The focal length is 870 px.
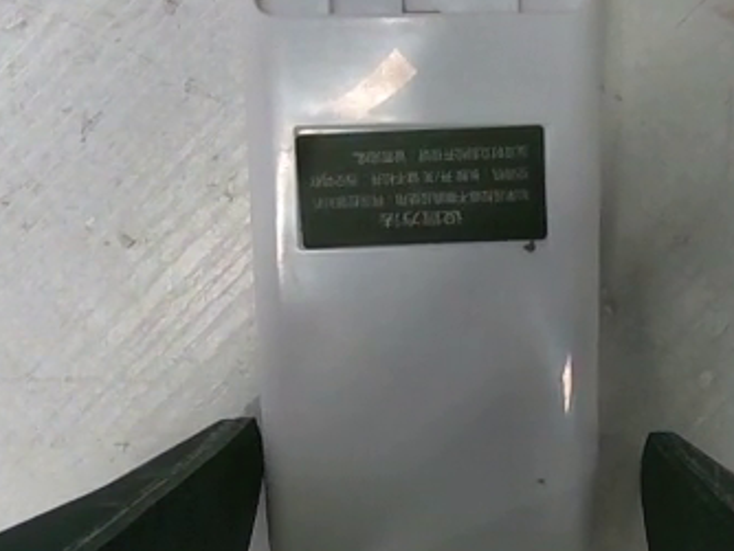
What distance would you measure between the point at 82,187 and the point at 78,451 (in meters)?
0.046

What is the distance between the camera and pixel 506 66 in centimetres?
12.9

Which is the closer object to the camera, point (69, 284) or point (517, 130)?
point (517, 130)

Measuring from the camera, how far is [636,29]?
0.142 m

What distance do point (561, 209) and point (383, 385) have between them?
0.125ft

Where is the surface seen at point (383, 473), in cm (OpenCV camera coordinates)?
(0.3, 3.1, 13.5)

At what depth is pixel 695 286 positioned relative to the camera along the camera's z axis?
144mm

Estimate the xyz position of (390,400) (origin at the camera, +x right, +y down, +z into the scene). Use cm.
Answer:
(0.4, 1.9, 13.3)

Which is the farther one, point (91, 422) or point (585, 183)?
point (91, 422)

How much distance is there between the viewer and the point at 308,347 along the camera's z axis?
0.134 m

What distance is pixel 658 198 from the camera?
144 mm

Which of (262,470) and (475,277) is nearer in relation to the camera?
(475,277)

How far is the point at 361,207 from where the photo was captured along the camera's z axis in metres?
0.132

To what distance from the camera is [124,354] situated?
15.6cm

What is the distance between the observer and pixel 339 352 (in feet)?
0.439

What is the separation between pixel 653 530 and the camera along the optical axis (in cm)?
13.2

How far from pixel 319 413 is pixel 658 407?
59 millimetres

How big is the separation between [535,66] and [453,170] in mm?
19

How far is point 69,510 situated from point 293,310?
0.143 ft

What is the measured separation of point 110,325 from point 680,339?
0.099 meters

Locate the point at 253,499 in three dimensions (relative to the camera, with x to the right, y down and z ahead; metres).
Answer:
(-0.019, 0.038, 0.146)
